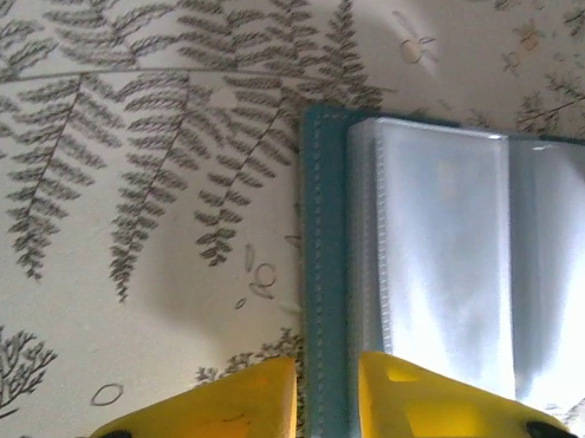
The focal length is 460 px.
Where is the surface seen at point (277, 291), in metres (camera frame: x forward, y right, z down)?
(0.124, -0.004, 0.019)

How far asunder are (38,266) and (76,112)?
34 millimetres

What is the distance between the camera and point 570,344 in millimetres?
165

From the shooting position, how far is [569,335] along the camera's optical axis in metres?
0.17

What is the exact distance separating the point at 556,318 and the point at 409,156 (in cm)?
8.8

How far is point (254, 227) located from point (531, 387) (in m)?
0.11

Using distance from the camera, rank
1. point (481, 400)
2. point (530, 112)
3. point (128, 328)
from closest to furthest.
point (481, 400)
point (128, 328)
point (530, 112)

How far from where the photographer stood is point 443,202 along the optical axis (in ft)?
0.44

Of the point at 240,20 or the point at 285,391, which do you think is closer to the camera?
the point at 285,391

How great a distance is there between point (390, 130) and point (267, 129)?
1.32 inches

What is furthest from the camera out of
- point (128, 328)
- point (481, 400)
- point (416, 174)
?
point (416, 174)

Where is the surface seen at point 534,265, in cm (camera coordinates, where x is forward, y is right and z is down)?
(15.7, 8.5, 1.6)

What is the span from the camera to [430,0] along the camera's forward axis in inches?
6.01

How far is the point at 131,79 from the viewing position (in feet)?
0.36

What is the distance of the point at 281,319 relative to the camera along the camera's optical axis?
4.87 inches

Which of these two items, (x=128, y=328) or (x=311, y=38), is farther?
(x=311, y=38)

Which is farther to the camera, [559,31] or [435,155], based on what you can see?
[559,31]

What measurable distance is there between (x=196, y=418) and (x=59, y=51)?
83mm

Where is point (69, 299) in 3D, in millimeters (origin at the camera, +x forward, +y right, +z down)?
(102, -48, 17)

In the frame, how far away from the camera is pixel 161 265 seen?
111 millimetres

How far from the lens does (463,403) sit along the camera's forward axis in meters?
0.07

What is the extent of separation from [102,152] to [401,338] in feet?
0.29

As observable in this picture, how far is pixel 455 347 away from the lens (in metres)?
0.14
